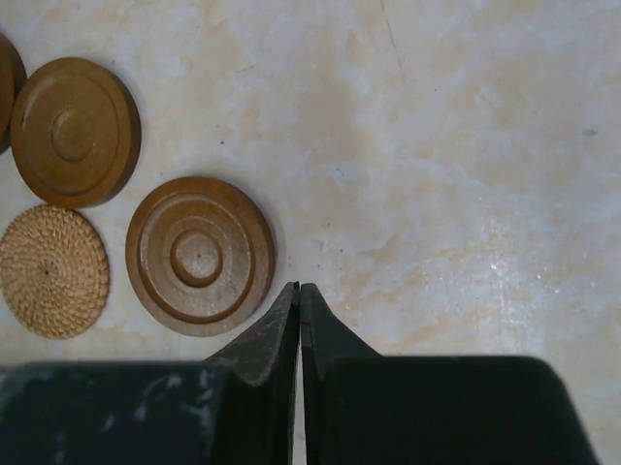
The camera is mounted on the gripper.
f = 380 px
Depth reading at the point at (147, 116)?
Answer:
Estimated at 269 mm.
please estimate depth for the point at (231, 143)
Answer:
Somewhere near 255 mm.
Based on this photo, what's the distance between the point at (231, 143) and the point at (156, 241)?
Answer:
Close to 85 mm.
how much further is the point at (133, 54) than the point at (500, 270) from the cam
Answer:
I'd say 49 mm.
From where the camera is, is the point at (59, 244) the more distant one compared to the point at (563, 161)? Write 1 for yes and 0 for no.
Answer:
1
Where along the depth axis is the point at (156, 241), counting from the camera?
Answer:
Around 263 mm.
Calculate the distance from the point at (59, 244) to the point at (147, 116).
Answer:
Roughly 122 mm in a straight line.
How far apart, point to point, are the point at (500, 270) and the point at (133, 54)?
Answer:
That's roughly 285 mm.
